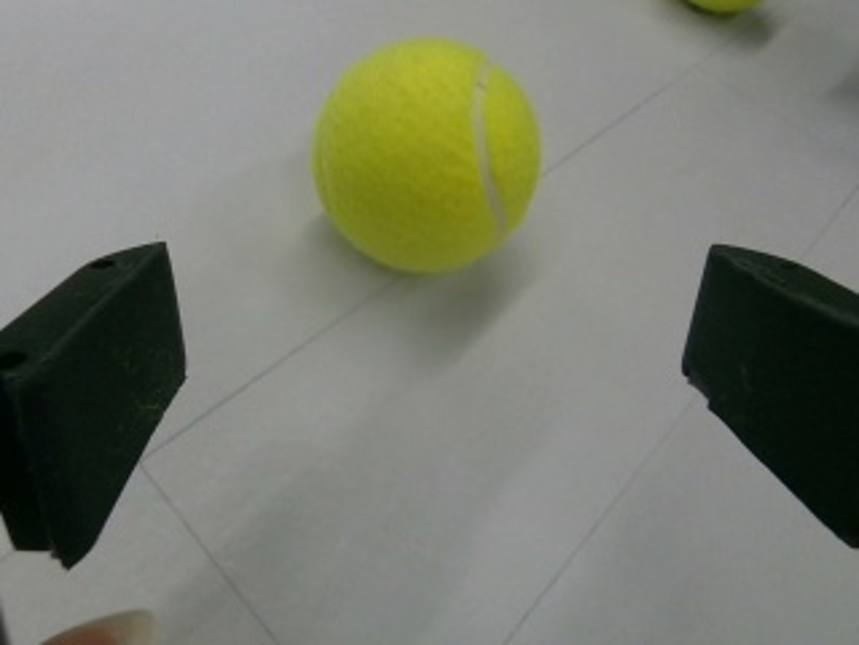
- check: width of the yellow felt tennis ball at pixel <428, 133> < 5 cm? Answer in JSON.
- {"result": false}
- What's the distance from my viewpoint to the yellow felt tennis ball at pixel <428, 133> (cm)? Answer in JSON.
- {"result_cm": 14.2}
